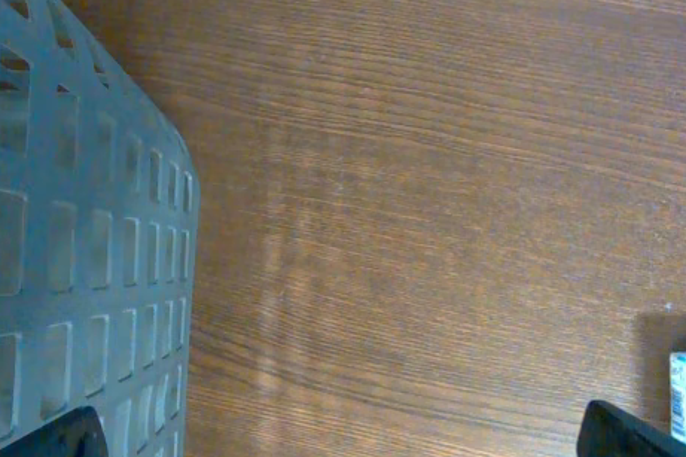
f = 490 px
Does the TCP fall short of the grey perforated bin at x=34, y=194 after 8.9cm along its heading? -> Nope.
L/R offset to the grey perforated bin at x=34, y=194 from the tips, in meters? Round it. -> 0.09 left
